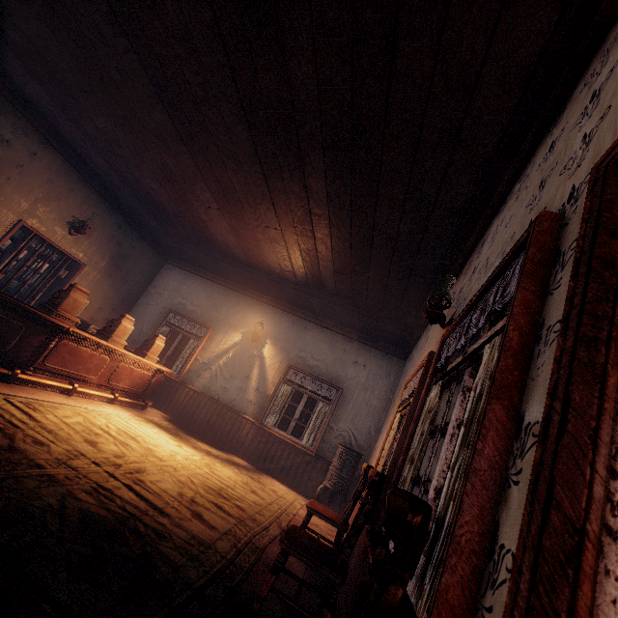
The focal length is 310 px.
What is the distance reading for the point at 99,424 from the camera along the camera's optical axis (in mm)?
4320

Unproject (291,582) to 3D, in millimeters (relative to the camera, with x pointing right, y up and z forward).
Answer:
(-166, -2537, 2863)

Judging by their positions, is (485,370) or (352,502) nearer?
(485,370)

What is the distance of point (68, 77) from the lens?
14.4 feet

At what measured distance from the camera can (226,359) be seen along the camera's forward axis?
8320 mm

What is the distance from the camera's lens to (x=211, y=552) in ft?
8.60

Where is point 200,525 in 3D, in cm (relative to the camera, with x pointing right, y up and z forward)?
(-104, -208, 297)

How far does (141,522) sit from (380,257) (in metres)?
4.17

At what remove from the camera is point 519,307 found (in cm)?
114

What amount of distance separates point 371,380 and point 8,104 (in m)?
8.90

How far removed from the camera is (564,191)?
4.53ft

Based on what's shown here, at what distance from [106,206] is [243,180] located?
16.3ft

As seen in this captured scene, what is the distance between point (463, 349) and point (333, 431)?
225 inches

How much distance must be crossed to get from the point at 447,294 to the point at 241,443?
18.9 feet

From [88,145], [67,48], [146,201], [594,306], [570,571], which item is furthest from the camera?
[146,201]

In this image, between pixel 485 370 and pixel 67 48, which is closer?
pixel 485 370

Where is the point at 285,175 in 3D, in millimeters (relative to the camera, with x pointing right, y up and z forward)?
(-314, 1774, 4098)

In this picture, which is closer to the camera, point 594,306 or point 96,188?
point 594,306

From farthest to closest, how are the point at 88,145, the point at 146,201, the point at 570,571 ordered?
the point at 146,201, the point at 88,145, the point at 570,571

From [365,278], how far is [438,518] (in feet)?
14.9

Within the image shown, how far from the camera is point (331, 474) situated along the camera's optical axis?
20.1 feet

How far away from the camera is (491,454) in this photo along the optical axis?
3.13ft

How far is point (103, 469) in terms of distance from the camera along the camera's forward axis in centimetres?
307
